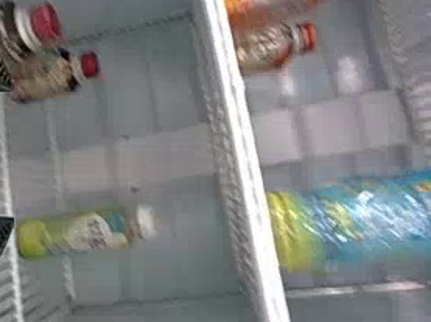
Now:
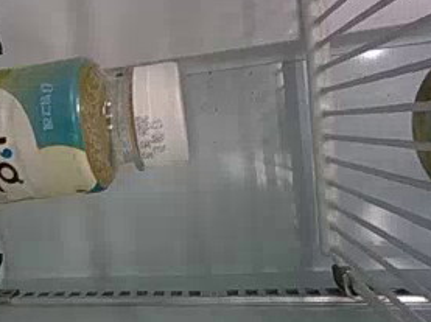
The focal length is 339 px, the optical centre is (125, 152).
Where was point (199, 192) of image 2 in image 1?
[176, 248]
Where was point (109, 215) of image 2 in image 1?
[130, 262]
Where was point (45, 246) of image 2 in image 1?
[96, 281]
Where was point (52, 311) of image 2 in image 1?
[103, 312]
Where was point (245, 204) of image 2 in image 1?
[199, 253]
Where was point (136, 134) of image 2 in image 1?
[138, 227]
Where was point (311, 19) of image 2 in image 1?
[219, 164]
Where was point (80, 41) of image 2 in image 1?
[112, 174]
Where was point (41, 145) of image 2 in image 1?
[111, 232]
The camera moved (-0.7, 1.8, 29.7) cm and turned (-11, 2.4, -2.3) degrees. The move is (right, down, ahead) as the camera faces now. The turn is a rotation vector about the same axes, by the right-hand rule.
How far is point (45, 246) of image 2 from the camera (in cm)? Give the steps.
Match in image 1: (96, 281)
Lens distortion: small
Without the rotation = (96, 281) rotated by (11, -2.4, 2.3) degrees = (80, 210)
Disparity in y = 210 - 246 = -36 px
Pixels from centre = 210 - 152 = 58 px
Depth = (focal length * move down - pixels from centre * move ahead) / disparity = (339 * 1.8 - 58 * 29.7) / (-36) = (610.2 - 1722.6) / (-36) = -1112.4 / (-36) = 30.9 cm
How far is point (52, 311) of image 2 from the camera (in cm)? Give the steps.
Match in image 1: (103, 312)
Lens distortion: small
Without the rotation = (103, 312) rotated by (11, -2.4, 2.3) degrees = (86, 237)
Disparity in y = 237 - 311 = -74 px
Pixels from centre = 237 - 152 = 85 px
Depth = (focal length * move down - pixels from centre * move ahead) / disparity = (339 * 1.8 - 85 * 29.7) / (-74) = (610.2 - 2524.5) / (-74) = -1914.3 / (-74) = 25.9 cm
